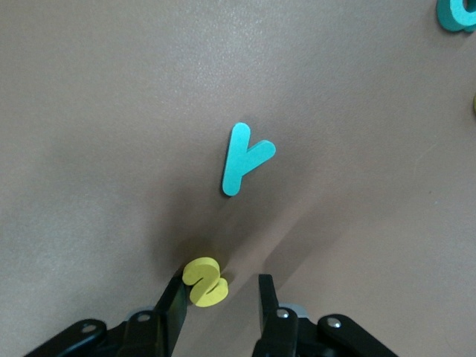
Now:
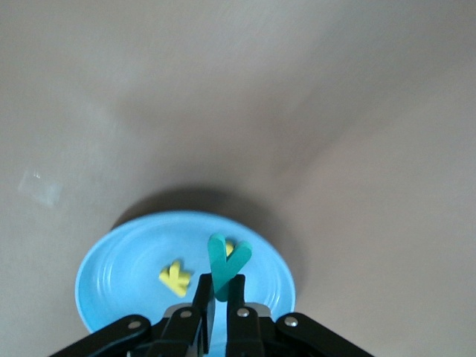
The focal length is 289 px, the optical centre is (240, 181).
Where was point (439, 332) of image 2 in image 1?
out of view
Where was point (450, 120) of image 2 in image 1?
[388, 301]
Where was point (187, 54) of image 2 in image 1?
[15, 257]
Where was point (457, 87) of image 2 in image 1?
[389, 265]
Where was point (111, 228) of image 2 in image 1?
out of view
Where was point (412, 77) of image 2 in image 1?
[331, 259]
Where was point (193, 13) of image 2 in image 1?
[18, 207]
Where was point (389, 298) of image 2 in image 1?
out of view
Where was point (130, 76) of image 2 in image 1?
out of view
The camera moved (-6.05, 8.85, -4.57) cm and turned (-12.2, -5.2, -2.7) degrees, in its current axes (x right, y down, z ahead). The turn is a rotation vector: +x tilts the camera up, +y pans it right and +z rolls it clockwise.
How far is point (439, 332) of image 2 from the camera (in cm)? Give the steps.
Same point in image 1: out of view, so can't triangulate
Depth by eye ≈ 32.4 cm
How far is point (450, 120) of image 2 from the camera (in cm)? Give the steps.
Same point in image 1: (388, 301)
Lens distortion: small
With the camera's turn undone = (388, 301) rotated by (12.2, 5.2, 2.7) degrees = (407, 245)
Shift in y = 245 − 120 = 125 px
Pixels from centre = 245 − 181 = 64 px
Depth = (focal length × move down − pixels from centre × move ahead) / shift = (289 × 8.85 − 64 × (-4.57)) / 125 = (2557.65 − (-292.48)) / 125 = 2850.13 / 125 = 22.8 cm
